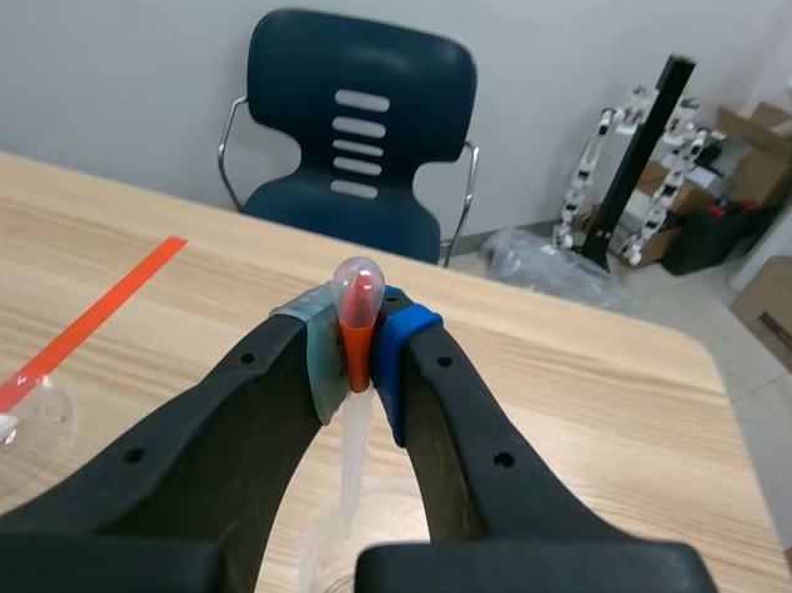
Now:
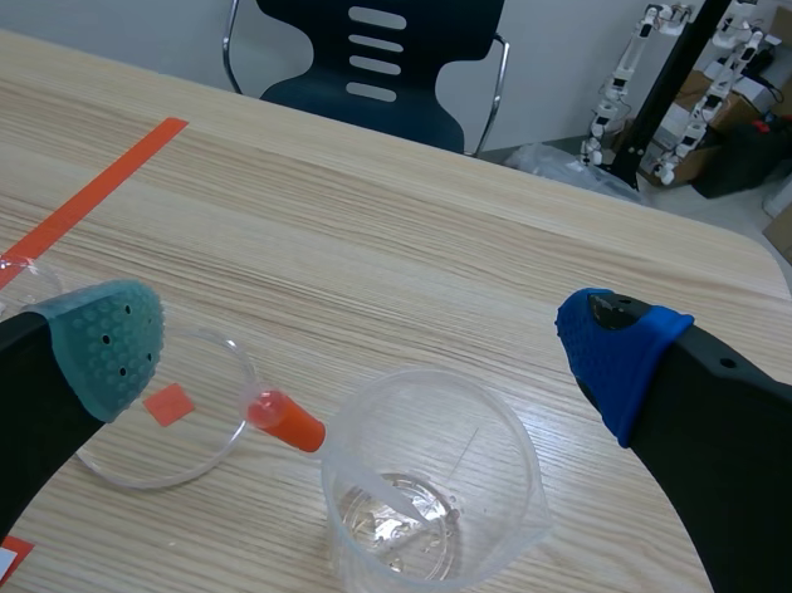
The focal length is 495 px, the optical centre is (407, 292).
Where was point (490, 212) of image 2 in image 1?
[456, 319]
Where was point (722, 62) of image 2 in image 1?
[675, 153]
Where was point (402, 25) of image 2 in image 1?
[382, 133]
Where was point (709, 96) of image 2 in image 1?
[666, 185]
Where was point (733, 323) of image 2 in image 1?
[673, 417]
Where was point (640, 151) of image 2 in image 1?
[608, 234]
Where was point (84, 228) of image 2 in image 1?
[92, 343]
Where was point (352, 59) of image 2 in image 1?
[336, 161]
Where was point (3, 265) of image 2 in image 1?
[19, 381]
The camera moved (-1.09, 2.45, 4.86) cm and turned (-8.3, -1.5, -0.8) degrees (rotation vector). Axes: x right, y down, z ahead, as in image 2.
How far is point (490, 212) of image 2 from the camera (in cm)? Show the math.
Match in image 1: (456, 319)
Lens distortion: small
Without the rotation = (456, 319) rotated by (8.3, 1.5, 0.8) degrees = (469, 248)
Parallax in y = 248 - 212 = 36 px
Pixels from centre = 248 - 292 = -44 px
Depth = (focal length * move down - pixels from centre * move ahead) / parallax = (495 * 2.45 - (-44) * 4.86) / 36 = (1212.75 - (-213.84)) / 36 = 1426.59 / 36 = 39.6 cm
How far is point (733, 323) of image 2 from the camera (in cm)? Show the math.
Match in image 1: (673, 417)
Lens distortion: small
Without the rotation = (673, 417) rotated by (8.3, 1.5, 0.8) degrees = (681, 348)
Parallax in x = 681 - 733 = -52 px
Pixels from centre = 681 - 407 = 274 px
Depth = (focal length * move right - pixels from centre * move ahead) / parallax = (495 * (-1.09) - 274 * 4.86) / (-52) = (-539.55 - 1331.64) / (-52) = -1871.19 / (-52) = 36.0 cm
